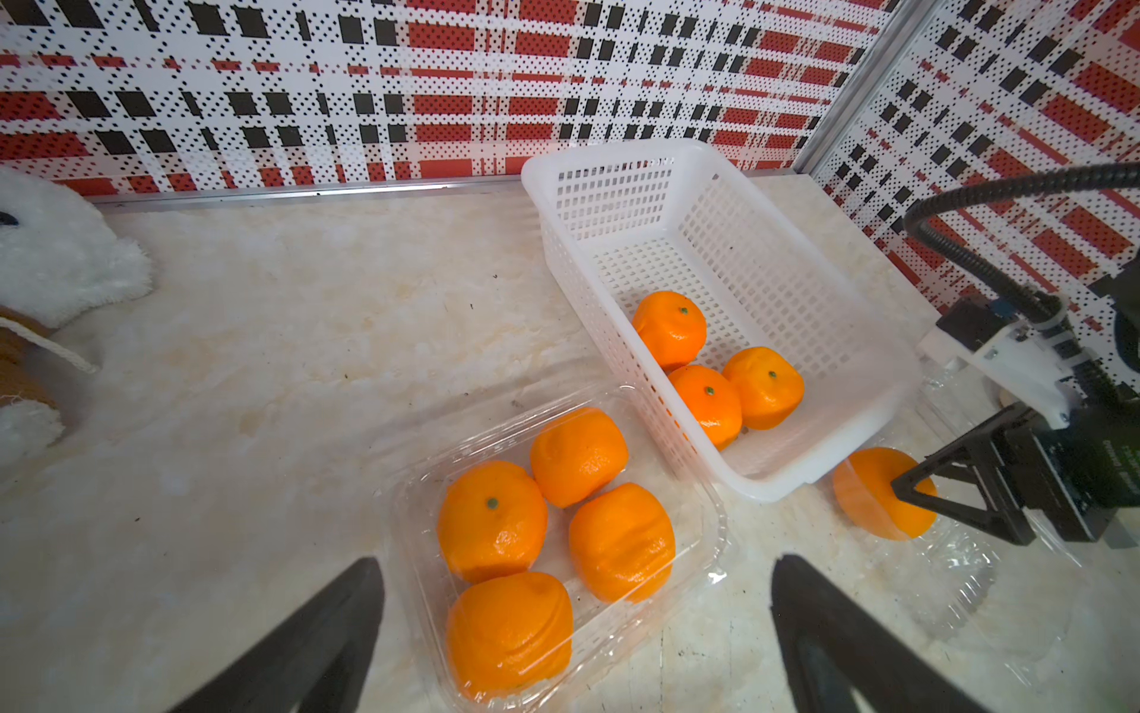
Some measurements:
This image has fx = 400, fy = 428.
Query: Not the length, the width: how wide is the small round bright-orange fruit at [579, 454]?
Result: about 7.1 cm
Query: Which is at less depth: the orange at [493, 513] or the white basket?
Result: the orange
